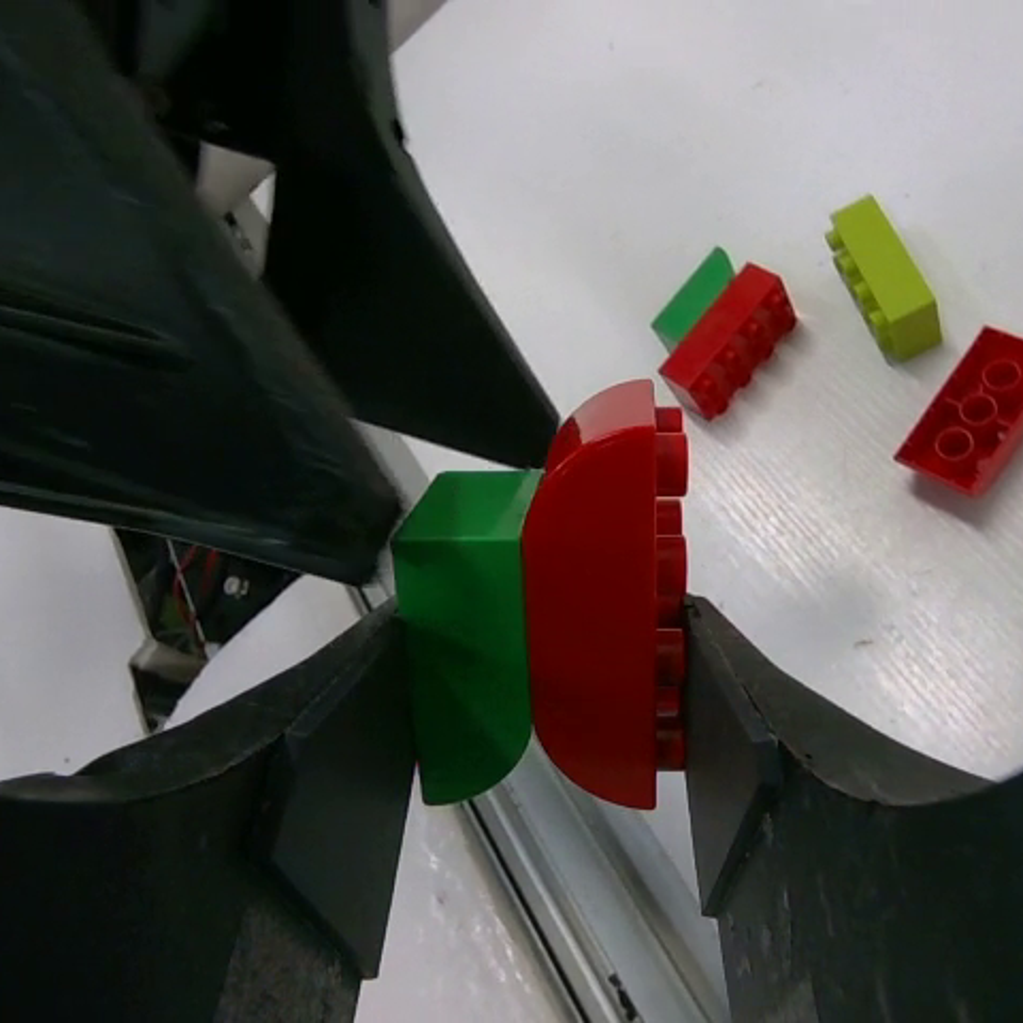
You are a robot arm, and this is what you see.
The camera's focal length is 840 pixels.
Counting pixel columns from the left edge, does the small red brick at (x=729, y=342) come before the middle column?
no
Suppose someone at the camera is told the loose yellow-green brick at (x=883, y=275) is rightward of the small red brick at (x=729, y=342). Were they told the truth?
yes
